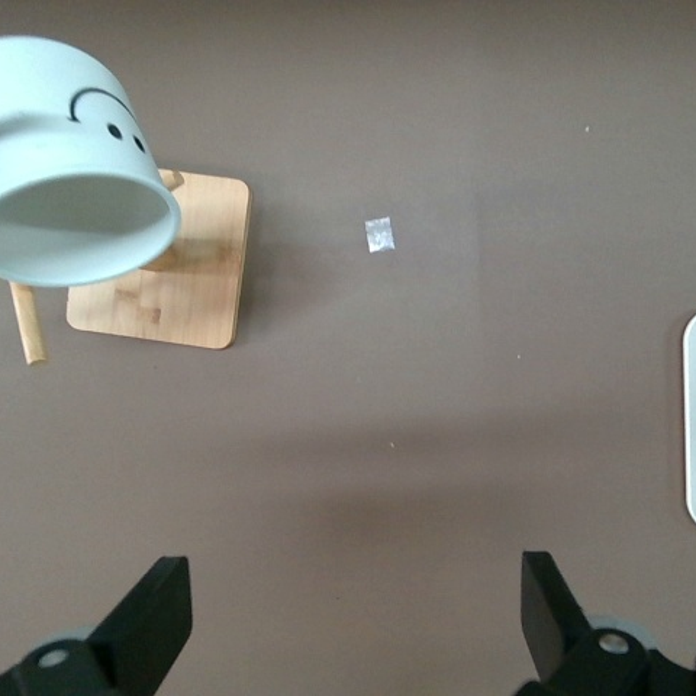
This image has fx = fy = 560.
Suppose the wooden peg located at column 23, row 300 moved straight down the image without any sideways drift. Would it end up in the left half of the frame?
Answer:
yes
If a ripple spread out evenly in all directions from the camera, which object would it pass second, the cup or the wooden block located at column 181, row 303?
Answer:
the wooden block
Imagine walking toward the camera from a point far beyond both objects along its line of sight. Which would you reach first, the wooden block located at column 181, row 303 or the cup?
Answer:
the wooden block
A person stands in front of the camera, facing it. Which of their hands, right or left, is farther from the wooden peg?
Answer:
left
